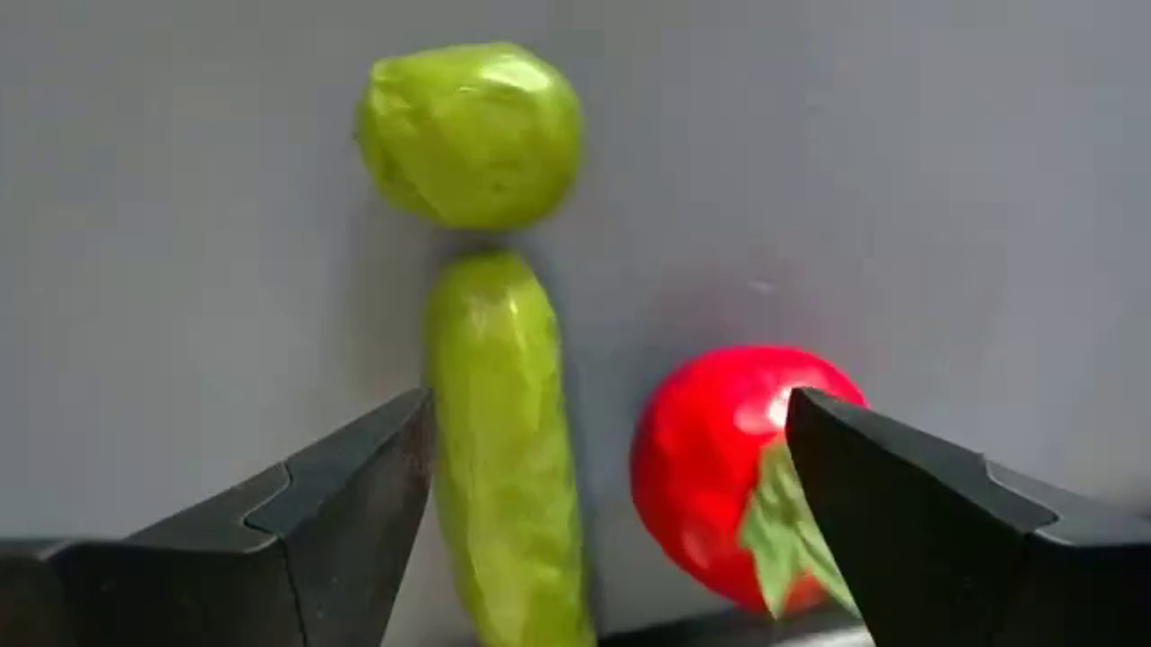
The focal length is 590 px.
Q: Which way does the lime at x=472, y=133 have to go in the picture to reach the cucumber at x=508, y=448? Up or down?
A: down
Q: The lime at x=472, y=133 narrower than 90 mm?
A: yes
